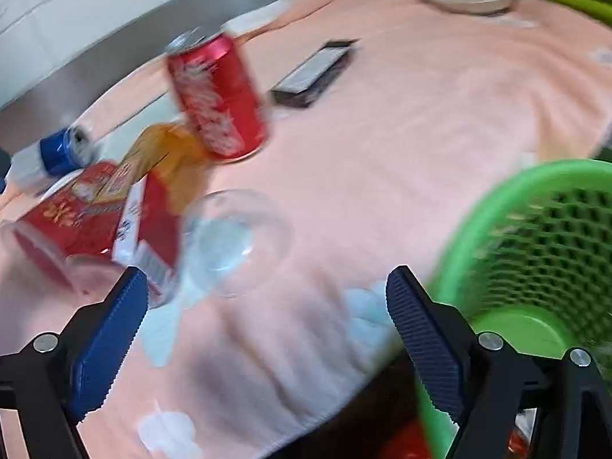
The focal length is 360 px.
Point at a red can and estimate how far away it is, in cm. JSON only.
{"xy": [215, 93], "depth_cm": 26.8}
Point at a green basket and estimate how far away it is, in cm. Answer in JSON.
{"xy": [529, 267], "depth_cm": 27.7}
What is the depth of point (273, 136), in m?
0.331
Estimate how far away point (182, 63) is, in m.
0.255
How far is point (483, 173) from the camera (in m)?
0.217
